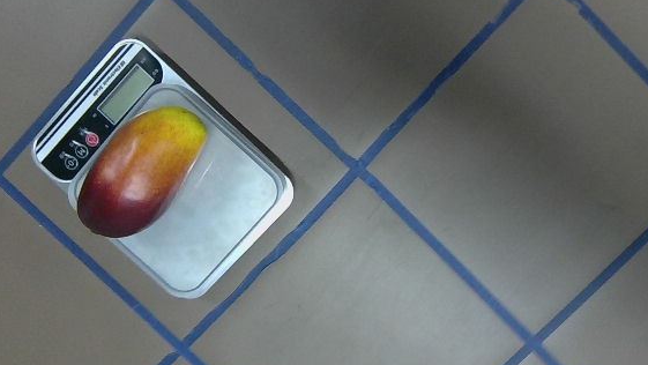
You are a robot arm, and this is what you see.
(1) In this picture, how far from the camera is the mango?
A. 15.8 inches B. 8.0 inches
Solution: A. 15.8 inches
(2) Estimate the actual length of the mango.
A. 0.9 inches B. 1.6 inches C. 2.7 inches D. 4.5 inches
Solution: D. 4.5 inches
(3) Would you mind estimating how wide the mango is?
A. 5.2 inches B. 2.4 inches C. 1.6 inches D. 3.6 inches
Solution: B. 2.4 inches
